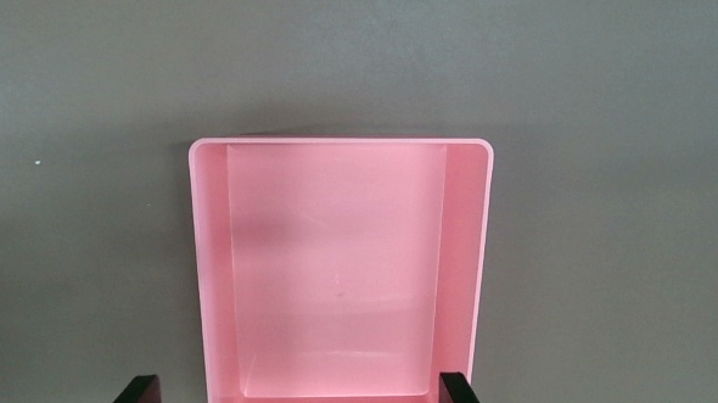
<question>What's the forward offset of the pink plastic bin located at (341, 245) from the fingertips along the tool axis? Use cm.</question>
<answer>Around 33.0 cm forward.</answer>
